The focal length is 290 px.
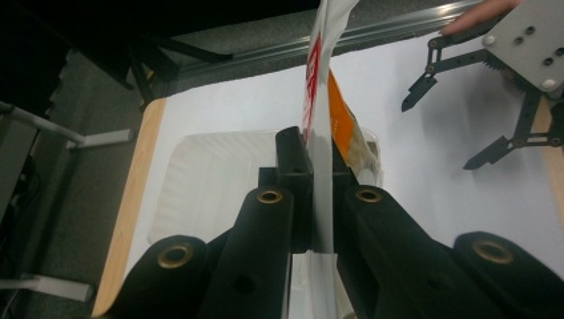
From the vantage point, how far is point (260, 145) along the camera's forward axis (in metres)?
0.321

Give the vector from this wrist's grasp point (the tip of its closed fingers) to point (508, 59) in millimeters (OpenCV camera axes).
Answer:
(147, -72, 87)

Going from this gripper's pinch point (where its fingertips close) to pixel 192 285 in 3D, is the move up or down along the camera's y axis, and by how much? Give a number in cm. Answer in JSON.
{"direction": "down", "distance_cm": 2.1}

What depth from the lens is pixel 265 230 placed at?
0.065 meters

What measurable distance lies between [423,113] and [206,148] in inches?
10.34

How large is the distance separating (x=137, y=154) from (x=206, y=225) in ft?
0.842

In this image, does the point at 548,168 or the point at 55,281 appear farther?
the point at 55,281

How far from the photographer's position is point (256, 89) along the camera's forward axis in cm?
45.3

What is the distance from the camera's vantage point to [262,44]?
1.343 metres

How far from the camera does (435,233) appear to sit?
0.957ft

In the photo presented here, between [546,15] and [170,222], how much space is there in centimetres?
36.6

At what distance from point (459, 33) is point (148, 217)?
456 millimetres

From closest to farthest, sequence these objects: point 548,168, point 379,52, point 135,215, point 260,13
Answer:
1. point 548,168
2. point 379,52
3. point 135,215
4. point 260,13

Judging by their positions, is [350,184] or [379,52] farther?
[379,52]

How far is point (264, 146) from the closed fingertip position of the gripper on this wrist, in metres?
0.214

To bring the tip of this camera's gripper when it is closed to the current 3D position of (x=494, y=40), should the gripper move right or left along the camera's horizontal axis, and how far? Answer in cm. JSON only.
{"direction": "right", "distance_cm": 13.8}

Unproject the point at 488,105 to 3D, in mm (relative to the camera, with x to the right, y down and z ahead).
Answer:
(228, -60, 316)

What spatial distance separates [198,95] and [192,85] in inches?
41.05

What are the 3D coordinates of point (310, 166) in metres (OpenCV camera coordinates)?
(0.009, 0.002, 0.090)

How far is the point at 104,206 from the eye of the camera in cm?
146.0

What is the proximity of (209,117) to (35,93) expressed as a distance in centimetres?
212.4

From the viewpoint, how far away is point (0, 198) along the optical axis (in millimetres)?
1321

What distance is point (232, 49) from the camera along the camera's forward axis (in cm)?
141.4

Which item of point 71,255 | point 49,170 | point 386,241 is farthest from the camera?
point 49,170

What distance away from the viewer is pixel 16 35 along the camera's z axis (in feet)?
5.979

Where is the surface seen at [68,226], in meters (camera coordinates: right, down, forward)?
(-1.128, 0.353, 1.511)

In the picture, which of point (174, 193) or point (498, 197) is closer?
point (498, 197)
